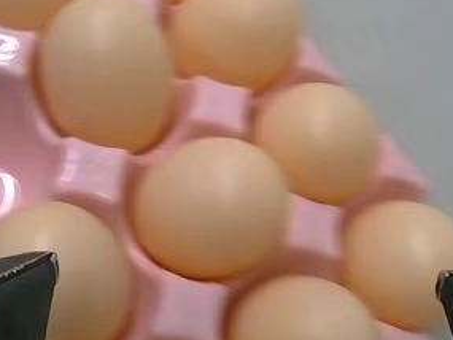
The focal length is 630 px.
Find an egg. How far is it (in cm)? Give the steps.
Pixel: (105, 69)
Edge pixels: (37, 71), (172, 71)
Span in the image = 172 - 37 = 135 px
Physical span ≈ 3.9 cm
Distance = focal length · physical span / span in the image = 630 · 3.9 / 135 = 18.2 cm
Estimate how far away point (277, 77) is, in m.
0.204
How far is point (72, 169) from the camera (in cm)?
17.0
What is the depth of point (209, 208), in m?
0.164
